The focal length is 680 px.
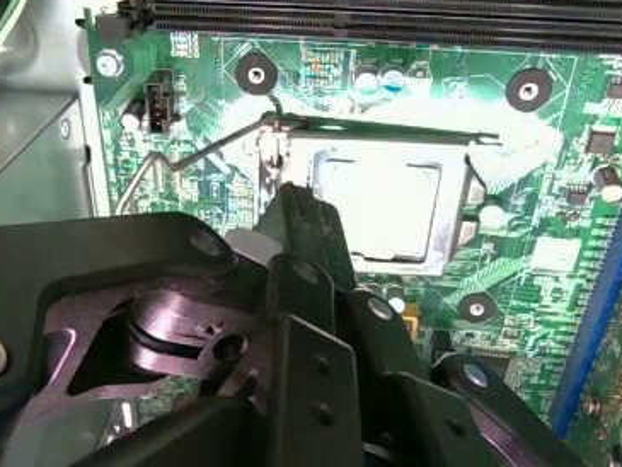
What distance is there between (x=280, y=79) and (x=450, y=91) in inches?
1.88

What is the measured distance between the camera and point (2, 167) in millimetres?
168

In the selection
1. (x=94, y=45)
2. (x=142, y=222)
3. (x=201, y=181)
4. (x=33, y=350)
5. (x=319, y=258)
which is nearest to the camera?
(x=33, y=350)

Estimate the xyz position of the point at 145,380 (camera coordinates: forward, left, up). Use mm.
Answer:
(107, 27, -24)

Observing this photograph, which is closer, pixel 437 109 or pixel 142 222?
pixel 142 222

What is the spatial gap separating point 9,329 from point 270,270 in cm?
5.6

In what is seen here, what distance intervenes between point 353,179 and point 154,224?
0.103m

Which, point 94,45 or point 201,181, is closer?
point 94,45

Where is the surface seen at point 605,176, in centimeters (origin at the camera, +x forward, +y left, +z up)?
(19.6, -8.1, 1.6)

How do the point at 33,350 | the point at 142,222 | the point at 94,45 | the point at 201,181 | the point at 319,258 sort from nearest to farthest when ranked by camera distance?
the point at 33,350 < the point at 142,222 < the point at 319,258 < the point at 94,45 < the point at 201,181

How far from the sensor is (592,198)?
0.681 ft

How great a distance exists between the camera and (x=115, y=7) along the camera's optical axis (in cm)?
17.5

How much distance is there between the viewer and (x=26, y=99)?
0.679ft

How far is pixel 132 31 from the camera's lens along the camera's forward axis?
0.576 ft

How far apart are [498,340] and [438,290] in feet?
0.097

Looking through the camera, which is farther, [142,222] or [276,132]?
[276,132]

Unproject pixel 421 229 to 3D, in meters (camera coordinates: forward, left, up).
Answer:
(0.211, -0.034, 0.001)

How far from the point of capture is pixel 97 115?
0.206 metres

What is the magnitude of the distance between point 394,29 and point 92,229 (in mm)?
112

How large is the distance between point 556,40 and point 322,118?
0.065m

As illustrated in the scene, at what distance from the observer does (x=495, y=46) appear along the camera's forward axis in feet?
0.601

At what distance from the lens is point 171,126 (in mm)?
204

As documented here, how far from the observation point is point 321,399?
0.281ft
